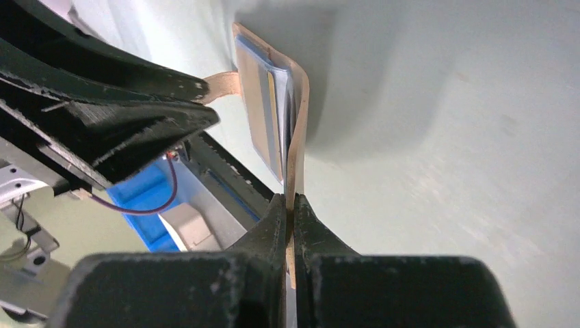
Could you estimate how far point (325, 198) is from the camera?
a) 5.8 centimetres
b) 9.3 centimetres
c) 15.0 centimetres
d) 24.3 centimetres
d)
Work out how far the flat tan bifold card holder seen at (299, 116) is from the camera's viewpoint.
a) 8.9 centimetres
b) 16.4 centimetres
b)
Please tell me the depth of point (356, 235) as seen from the camera.
a) 54.9 centimetres
b) 83.4 centimetres
c) 23.8 centimetres
d) 36.1 centimetres
c)
How far off is point (520, 277) from whoever took this picture?
a) 14.8 centimetres
b) 28.7 centimetres
a)
distance point (359, 42) and the flat tan bifold card holder seen at (299, 116)
a) 17.0 centimetres
b) 9.1 centimetres
c) 31.8 centimetres
d) 4.9 centimetres
d)
